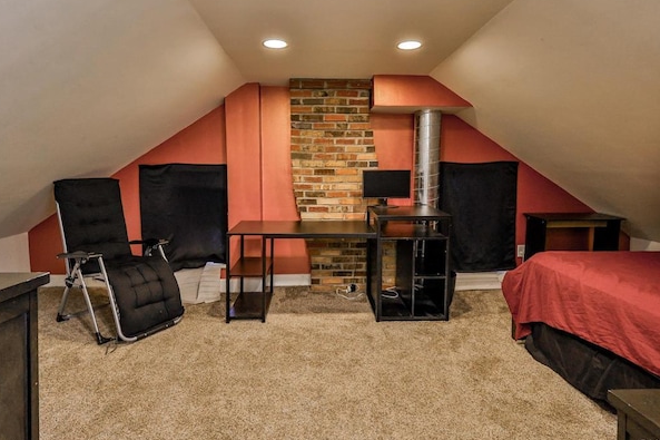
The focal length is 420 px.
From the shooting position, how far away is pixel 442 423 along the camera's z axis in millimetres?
1978

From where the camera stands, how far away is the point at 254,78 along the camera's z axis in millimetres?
3851

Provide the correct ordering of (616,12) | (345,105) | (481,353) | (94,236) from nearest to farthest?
(616,12) < (481,353) < (94,236) < (345,105)

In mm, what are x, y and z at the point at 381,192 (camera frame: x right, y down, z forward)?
(470, -257, 3886)

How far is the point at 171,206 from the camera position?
417cm

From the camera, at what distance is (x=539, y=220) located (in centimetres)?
405

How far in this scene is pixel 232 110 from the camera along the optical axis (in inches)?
160

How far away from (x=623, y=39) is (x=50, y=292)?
472cm

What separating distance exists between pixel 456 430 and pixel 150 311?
7.02ft

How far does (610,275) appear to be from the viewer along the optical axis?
2322mm

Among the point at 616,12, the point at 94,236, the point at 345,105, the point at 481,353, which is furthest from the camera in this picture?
the point at 345,105

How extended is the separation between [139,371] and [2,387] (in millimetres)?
1480

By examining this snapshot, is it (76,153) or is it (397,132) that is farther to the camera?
(397,132)

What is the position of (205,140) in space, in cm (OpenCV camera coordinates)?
(-125, -79, 418)

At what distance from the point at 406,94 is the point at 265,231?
178cm

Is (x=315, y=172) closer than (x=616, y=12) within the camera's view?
No

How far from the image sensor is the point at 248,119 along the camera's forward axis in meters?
4.09

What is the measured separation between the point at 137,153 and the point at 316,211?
1.74 metres

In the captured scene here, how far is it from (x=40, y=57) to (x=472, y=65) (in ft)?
8.92

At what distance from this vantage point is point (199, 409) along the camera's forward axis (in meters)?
2.07

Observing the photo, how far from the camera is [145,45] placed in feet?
7.53

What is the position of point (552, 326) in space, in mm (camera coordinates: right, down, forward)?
(1306, 628, 2492)
